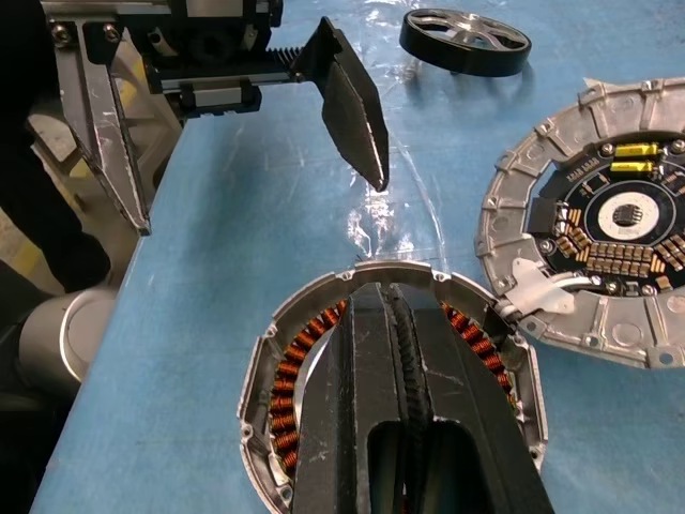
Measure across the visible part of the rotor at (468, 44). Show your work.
Actual size ≈ 7.8 cm
Edges: (402, 31), (527, 56)
Size in pixels = √((527 − 402)² + (56 − 31)²) = 127 px
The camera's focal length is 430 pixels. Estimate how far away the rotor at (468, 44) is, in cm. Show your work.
Depth = focal length × actual size / size in pixels = 430 × 7.8 / 127 = 26.4 cm
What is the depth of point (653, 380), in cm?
15.0
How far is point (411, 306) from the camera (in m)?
0.082
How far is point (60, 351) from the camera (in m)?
0.284
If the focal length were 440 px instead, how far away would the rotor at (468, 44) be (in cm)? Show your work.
Depth = focal length × actual size / size in pixels = 440 × 7.8 / 127 = 27.0 cm
